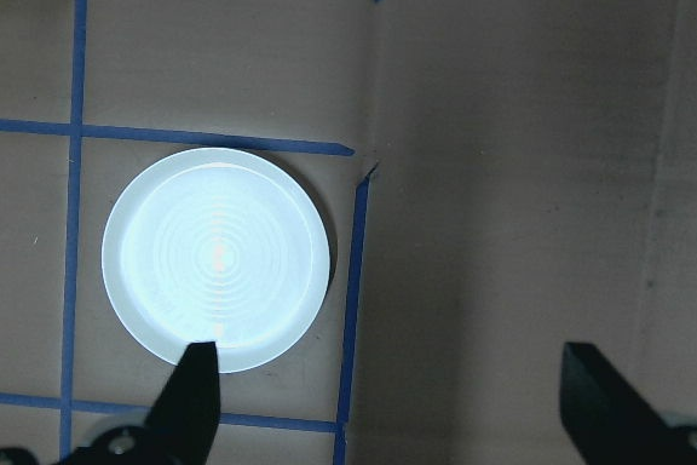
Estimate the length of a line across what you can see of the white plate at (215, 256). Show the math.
True span ≈ 18.3 cm
Opposite edges: (104, 238), (327, 279)
Apparent span = √((327 − 104)² + (279 − 238)²) = 227 px
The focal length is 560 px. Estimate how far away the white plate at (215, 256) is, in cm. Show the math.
Depth = focal length × true span / apparent span = 560 × 18.3 / 227 = 45.1 cm
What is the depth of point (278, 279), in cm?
46.1
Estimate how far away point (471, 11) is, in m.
0.44
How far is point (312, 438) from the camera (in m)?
0.48
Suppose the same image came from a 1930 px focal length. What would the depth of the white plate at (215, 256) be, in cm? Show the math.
Depth = focal length × true span / apparent span = 1930 × 18.3 / 227 = 155.6 cm
